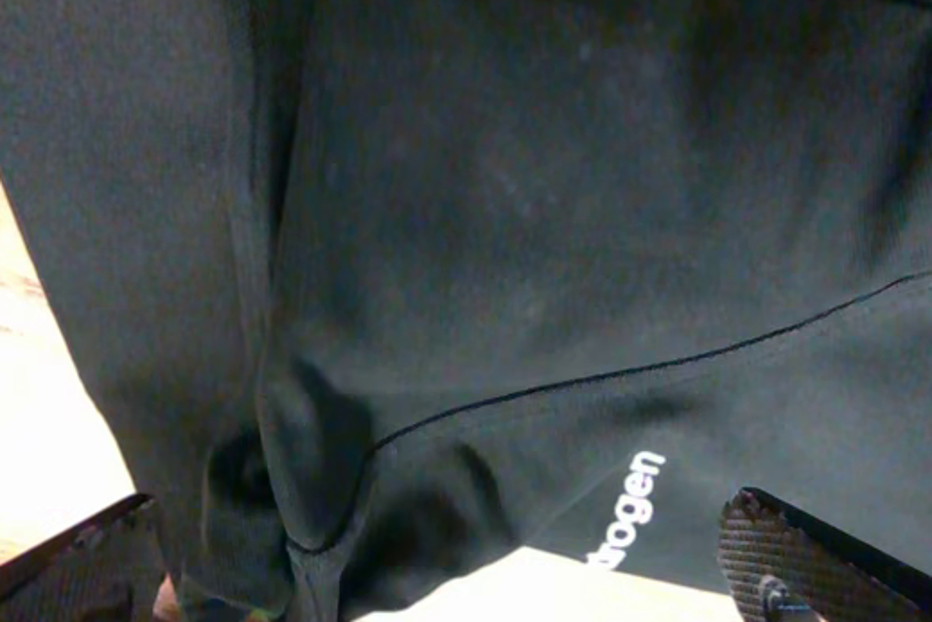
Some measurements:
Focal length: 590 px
Query: What's the approach-axis offset to the white logo at pixel <633, 506> from the fingertips?
Result: 0.062m
Query: How far off is the black garment at pixel <473, 243> from the hand's fingertips?
Result: 0.075m
Query: Is the white logo at pixel <633, 506> on the left or right of the gripper as seen in the photo?
Result: right
